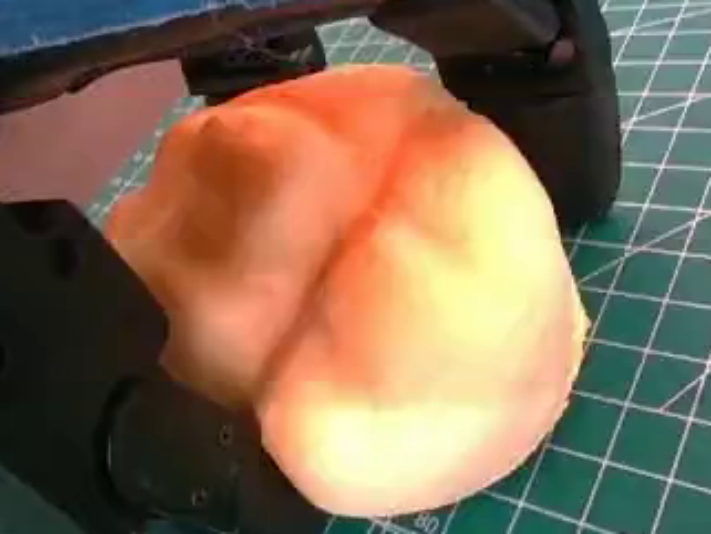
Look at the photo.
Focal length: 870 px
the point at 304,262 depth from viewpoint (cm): 11.1
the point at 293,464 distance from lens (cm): 10.9
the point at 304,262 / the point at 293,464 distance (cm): 2.5
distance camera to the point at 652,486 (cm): 12.3
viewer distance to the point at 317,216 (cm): 11.1
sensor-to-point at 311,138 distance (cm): 11.3
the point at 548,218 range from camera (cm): 11.7
